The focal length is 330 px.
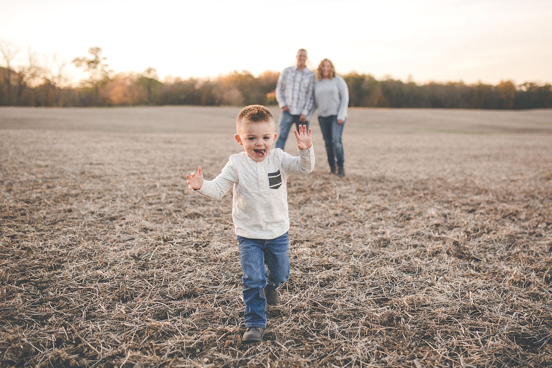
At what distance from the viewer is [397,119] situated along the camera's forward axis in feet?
102

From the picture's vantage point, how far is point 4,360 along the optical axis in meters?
2.07

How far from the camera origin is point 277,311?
8.53ft

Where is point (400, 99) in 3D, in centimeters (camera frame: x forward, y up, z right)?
(6391, 1633, 2417)

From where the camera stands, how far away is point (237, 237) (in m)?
2.46

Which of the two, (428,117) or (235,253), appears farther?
(428,117)

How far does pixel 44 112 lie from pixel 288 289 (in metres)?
31.6

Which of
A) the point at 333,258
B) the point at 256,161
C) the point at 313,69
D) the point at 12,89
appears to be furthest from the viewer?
the point at 12,89

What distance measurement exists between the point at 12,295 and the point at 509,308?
3946mm

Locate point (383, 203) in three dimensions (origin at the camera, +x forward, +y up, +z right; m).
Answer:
(5.51, -0.32, 1.80)

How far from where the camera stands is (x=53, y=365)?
2047mm

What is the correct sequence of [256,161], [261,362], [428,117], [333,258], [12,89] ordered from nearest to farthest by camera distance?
[261,362] → [256,161] → [333,258] → [428,117] → [12,89]

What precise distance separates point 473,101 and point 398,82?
14.5 m

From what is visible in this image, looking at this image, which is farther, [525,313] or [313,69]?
[313,69]

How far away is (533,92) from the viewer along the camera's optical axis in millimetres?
60348

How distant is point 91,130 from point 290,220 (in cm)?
1589

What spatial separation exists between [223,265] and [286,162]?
1344mm

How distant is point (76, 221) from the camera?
4.37 metres

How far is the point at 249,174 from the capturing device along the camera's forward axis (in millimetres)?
2471

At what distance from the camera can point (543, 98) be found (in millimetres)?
59472

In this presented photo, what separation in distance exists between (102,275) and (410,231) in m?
3.50

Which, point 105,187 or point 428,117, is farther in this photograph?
point 428,117

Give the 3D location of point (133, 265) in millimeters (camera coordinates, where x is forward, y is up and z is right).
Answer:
(3259, -783, -1361)
